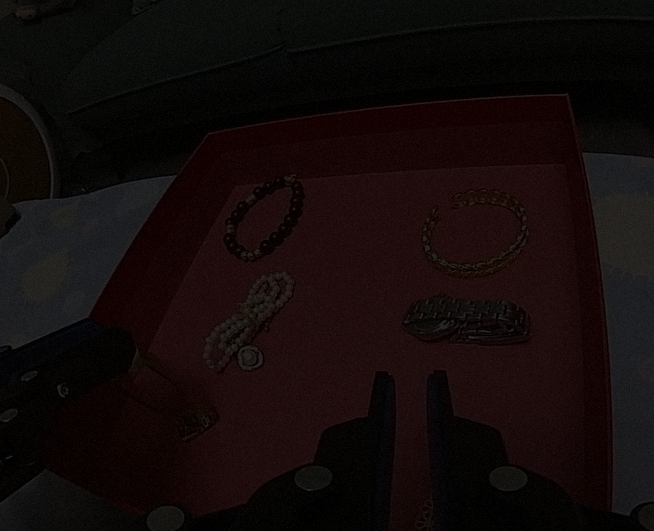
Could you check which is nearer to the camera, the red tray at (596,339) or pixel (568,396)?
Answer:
The red tray at (596,339).
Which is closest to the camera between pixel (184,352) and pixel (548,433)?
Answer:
Pixel (548,433).
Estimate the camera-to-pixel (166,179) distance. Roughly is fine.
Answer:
41 centimetres.
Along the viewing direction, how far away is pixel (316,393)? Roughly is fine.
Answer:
22 centimetres.
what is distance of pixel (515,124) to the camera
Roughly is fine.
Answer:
25 centimetres.
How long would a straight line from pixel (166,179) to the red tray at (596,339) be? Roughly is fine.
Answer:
36 centimetres.
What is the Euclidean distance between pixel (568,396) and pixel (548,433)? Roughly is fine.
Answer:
2 centimetres.
